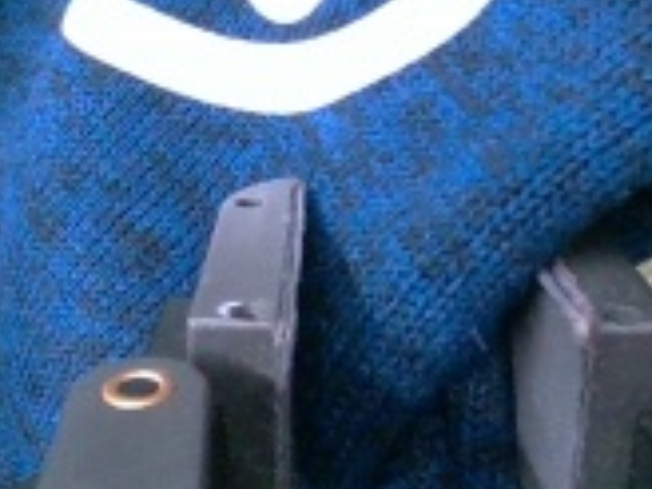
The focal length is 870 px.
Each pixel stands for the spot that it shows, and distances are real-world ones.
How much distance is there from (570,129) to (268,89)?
0.148 ft

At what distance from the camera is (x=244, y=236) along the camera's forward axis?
0.09 metres

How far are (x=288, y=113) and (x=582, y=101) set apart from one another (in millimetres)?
39

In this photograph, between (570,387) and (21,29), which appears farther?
(21,29)

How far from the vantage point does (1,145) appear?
0.519ft

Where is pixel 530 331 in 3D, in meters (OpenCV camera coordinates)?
(0.020, 0.009, 0.087)

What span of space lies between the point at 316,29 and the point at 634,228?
0.05 meters

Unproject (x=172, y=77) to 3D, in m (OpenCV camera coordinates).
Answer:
(-0.023, -0.025, 0.129)

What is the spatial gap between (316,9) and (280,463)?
6.5 centimetres

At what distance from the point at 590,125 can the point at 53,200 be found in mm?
86

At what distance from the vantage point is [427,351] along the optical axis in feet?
0.29

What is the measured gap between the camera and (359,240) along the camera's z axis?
92 millimetres

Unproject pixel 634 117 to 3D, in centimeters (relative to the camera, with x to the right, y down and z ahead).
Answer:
(3.0, -1.2, 8.3)

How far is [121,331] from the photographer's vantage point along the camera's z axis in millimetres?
118

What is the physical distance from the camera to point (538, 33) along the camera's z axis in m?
0.09

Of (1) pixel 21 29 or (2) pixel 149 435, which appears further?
(1) pixel 21 29

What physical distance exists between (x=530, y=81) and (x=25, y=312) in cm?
8.9

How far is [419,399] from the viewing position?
90mm

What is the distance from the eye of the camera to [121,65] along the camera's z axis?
0.13m

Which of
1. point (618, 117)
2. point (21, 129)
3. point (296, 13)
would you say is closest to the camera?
point (618, 117)

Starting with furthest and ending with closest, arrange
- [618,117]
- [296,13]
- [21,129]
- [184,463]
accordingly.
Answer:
1. [21,129]
2. [296,13]
3. [618,117]
4. [184,463]

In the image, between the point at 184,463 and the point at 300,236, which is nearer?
the point at 184,463

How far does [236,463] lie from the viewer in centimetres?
7.5
